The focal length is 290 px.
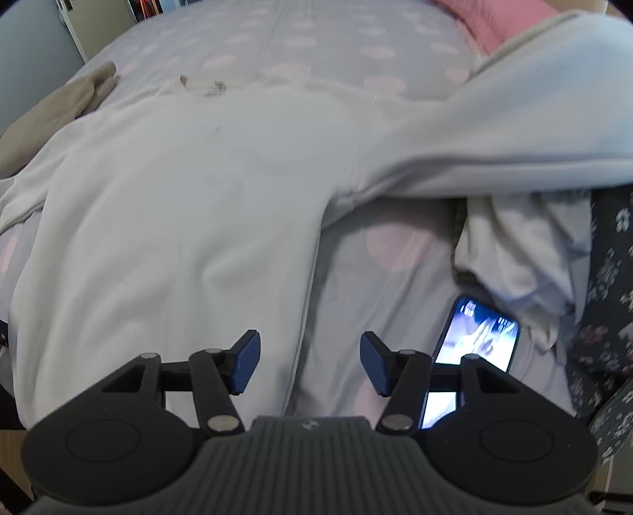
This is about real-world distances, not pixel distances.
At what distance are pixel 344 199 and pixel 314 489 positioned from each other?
0.21m

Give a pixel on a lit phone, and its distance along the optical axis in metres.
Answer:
[475,341], 0.194 metres

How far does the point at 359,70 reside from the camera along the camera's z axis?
0.41 meters

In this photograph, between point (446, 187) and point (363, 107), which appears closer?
point (446, 187)

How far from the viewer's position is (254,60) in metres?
0.45

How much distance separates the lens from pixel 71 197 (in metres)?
0.30

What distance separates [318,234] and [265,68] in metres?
0.38

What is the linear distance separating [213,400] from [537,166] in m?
0.22

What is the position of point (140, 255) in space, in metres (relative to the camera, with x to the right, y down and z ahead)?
(-0.173, -0.011, 0.254)

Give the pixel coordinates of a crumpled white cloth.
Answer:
(522,253)

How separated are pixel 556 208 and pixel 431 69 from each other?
1.390 ft

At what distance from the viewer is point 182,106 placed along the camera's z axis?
1.236ft

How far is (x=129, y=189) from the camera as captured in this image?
11.68 inches

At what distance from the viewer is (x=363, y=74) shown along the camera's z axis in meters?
0.41

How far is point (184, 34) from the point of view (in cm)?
62.0

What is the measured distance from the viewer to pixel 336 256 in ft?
0.81

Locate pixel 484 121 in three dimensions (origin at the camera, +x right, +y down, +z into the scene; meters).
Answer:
(0.131, -0.112, 0.181)

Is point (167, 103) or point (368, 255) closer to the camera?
point (368, 255)

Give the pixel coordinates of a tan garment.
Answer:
(52,110)

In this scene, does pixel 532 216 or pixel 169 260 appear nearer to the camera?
pixel 532 216
